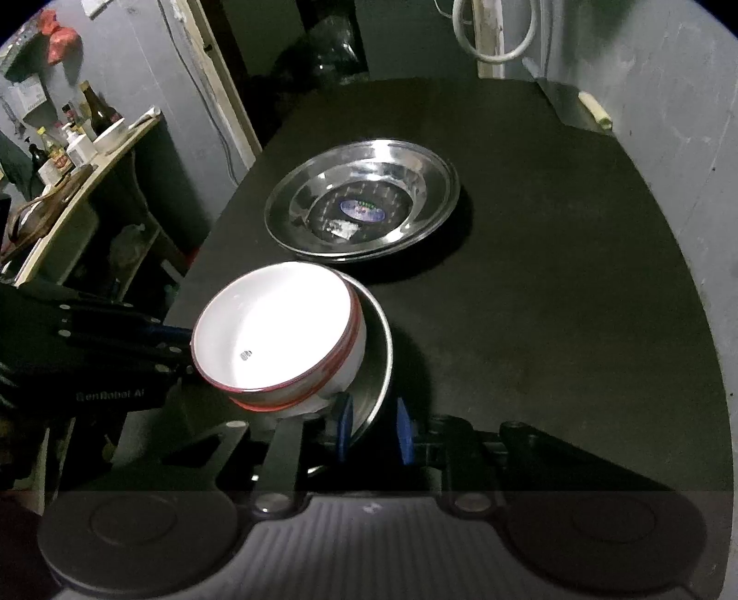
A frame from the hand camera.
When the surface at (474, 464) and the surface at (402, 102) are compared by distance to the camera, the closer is the surface at (474, 464).
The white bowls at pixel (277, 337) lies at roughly 13.5 cm from the camera.
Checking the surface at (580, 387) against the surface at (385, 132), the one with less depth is the surface at (580, 387).
